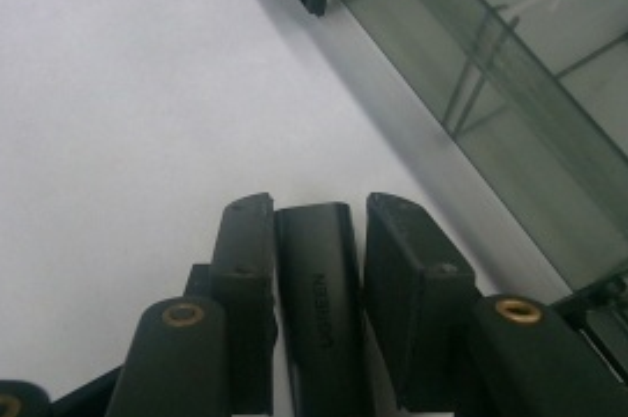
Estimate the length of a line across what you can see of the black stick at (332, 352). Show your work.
True size ≈ 1.5 cm
Edge pixels: (289, 358), (363, 349)
Apparent size = √((363 − 289)² + (358 − 349)²) = 75 px
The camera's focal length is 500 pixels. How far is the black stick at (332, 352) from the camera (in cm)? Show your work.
Depth = focal length × true size ÷ apparent size = 500 × 1.5 ÷ 75 = 10.0 cm
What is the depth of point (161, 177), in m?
0.13
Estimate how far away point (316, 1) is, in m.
0.13
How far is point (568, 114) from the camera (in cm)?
7.9
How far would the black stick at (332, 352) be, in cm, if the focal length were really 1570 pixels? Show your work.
Depth = focal length × true size ÷ apparent size = 1570 × 1.5 ÷ 75 = 31.4 cm
